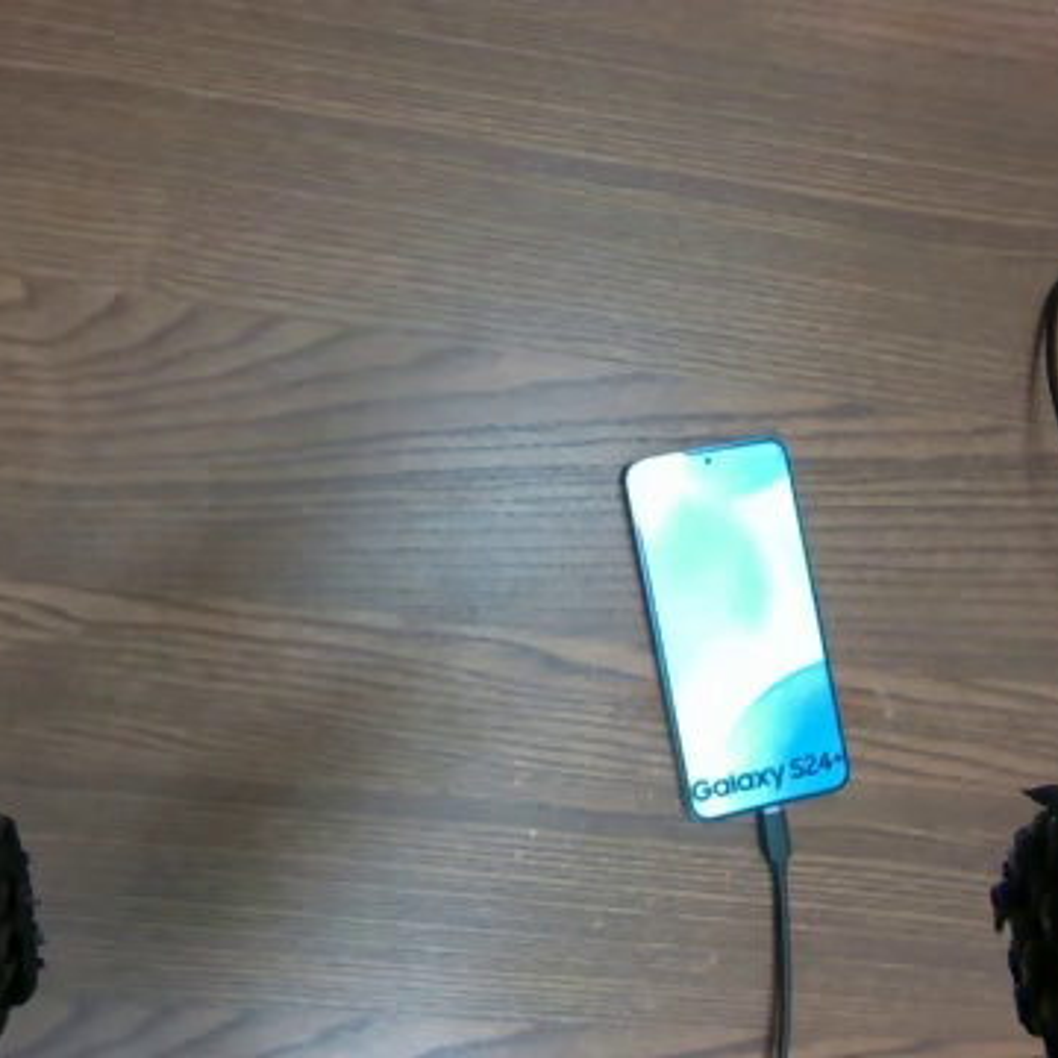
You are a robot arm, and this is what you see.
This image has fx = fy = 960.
Q: Would a 2 inches slot accommodate the phone widthwise? Return a boolean.
A: false
Q: Roughly how long would you say the phone is in inches?
A: Somewhere around 6.3 inches.
